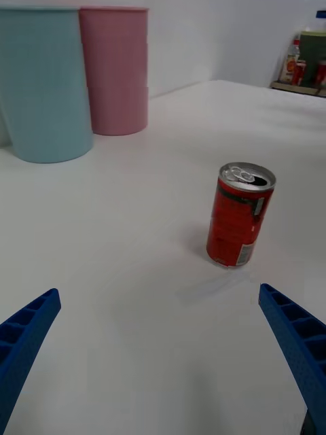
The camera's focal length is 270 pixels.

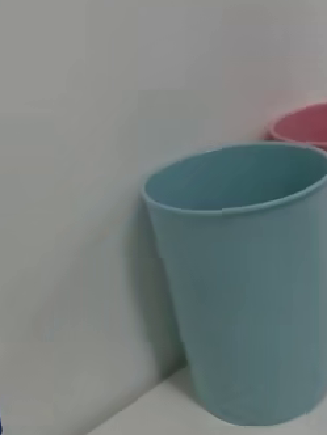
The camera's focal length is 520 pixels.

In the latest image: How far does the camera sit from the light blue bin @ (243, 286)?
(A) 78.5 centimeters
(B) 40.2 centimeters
B
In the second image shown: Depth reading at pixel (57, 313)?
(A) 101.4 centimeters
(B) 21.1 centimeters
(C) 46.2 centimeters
C
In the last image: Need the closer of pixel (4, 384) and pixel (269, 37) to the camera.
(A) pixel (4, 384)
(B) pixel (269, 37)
A
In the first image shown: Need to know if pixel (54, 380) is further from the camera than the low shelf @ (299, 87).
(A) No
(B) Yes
A
